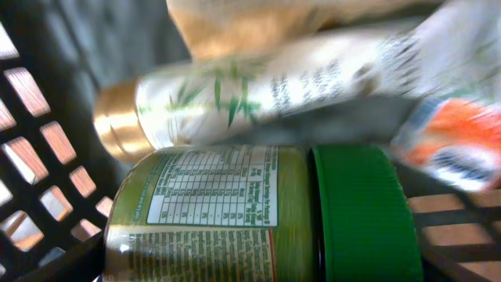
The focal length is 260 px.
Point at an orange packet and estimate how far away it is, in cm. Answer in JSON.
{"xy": [446, 142], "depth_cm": 14.5}
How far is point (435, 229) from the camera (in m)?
0.146
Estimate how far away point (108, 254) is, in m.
0.069
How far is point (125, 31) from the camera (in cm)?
15.9
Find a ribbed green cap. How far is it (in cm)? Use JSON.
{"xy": [369, 230], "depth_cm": 6.4}
